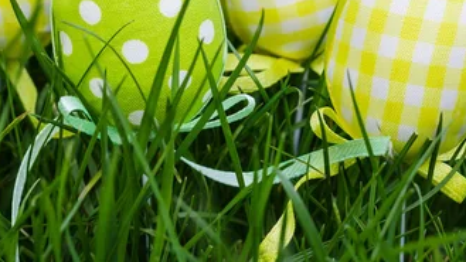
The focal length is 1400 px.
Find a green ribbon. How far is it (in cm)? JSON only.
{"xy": [300, 163], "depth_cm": 35.6}
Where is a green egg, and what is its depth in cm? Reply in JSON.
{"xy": [136, 12], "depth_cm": 35.3}
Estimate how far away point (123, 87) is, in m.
0.355
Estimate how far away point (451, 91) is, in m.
0.350
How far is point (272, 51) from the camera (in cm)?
39.6
